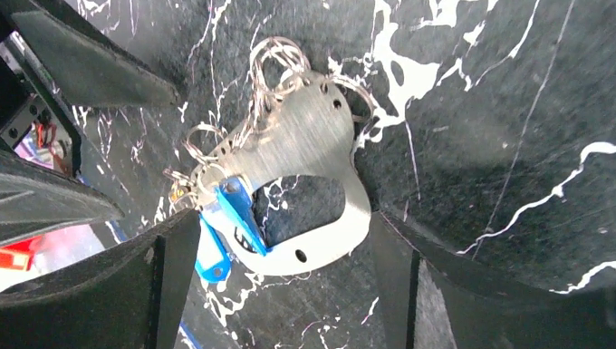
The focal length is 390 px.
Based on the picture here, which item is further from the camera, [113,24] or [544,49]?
[113,24]

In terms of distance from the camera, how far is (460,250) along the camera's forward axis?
5.89 inches

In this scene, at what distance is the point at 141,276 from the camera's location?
9.4 centimetres

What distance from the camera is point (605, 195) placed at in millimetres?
114

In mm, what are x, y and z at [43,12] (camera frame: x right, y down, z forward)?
(-133, -82, 194)

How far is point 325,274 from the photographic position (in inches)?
8.04

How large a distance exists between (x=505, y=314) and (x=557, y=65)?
8.8 centimetres

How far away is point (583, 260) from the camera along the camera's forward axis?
0.404 feet

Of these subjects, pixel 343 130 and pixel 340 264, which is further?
pixel 340 264

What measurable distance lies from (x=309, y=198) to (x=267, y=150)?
0.104 feet

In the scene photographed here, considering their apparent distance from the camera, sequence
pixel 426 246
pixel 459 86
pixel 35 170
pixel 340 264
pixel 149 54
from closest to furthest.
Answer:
pixel 426 246
pixel 459 86
pixel 35 170
pixel 340 264
pixel 149 54

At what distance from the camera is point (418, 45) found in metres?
0.134

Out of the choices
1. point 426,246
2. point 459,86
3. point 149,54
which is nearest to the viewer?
point 426,246

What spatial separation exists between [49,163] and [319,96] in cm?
40.4

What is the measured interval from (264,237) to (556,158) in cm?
15.4

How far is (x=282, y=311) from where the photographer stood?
242mm

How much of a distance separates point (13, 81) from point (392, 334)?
24.4 cm

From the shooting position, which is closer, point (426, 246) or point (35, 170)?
point (426, 246)

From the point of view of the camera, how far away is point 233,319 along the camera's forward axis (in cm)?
28.8

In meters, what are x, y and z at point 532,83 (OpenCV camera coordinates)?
(0.067, -0.027, 0.116)

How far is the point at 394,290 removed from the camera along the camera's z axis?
114mm

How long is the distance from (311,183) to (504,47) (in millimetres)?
101

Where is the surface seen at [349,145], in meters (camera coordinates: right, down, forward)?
(0.017, -0.012, 0.166)
